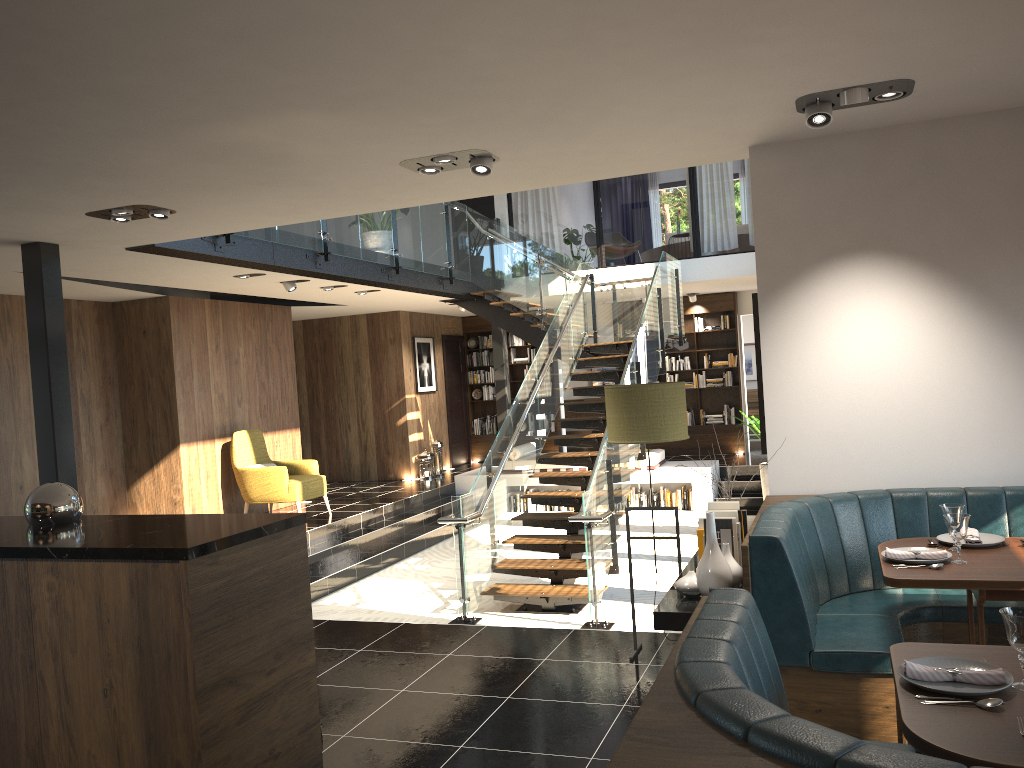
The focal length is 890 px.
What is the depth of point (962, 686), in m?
2.26
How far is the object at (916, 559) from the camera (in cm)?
366.2
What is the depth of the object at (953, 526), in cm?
381.1
